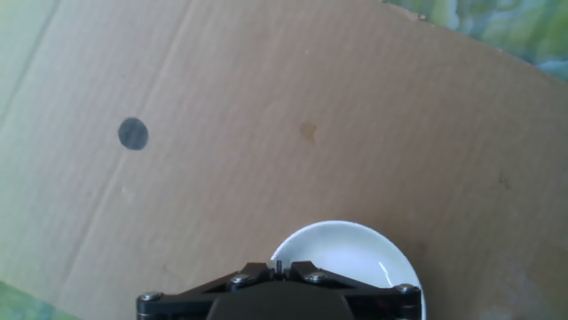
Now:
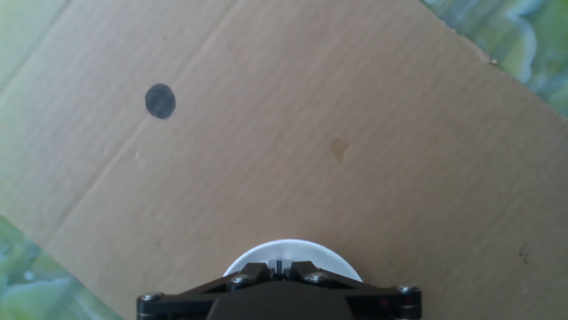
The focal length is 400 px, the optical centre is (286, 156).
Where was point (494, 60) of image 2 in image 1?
[423, 16]
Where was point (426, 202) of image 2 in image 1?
[401, 158]
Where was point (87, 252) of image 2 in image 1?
[98, 296]
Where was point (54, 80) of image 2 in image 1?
[29, 141]
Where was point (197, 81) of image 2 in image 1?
[163, 106]
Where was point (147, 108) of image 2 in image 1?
[123, 144]
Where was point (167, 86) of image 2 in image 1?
[136, 118]
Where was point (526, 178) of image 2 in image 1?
[483, 111]
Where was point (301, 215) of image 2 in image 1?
[291, 203]
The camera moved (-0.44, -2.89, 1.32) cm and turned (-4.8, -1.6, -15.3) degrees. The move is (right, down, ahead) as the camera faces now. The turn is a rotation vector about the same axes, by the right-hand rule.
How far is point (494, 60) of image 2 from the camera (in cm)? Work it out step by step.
In image 1: (423, 16)
Lens distortion: small
Without the rotation = (423, 16) rotated by (4.8, 1.6, 15.3) degrees = (478, 21)
Disparity in y = 21 − 60 = -39 px
Pixels from centre = 21 − 156 = -135 px
Depth = (focal length × move down − pixels from centre × move ahead) ÷ disparity = (400 × (-2.89) − (-135) × 1.32) ÷ (-39) = (-1156 − (-178.2)) ÷ (-39) = -977.8 ÷ (-39) = 25.1 cm
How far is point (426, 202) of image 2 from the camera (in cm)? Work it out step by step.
In image 1: (401, 158)
Lens distortion: small
Without the rotation = (401, 158) rotated by (4.8, 1.6, 15.3) degrees = (413, 157)
Disparity in y = 157 − 202 = -45 px
Pixels from centre = 157 − 156 = 1 px
Depth = (focal length × move down − pixels from centre × move ahead) ÷ disparity = (400 × (-2.89) − 1 × 1.32) ÷ (-45) = (-1156 − 1.32) ÷ (-45) = -1157.32 ÷ (-45) = 25.7 cm
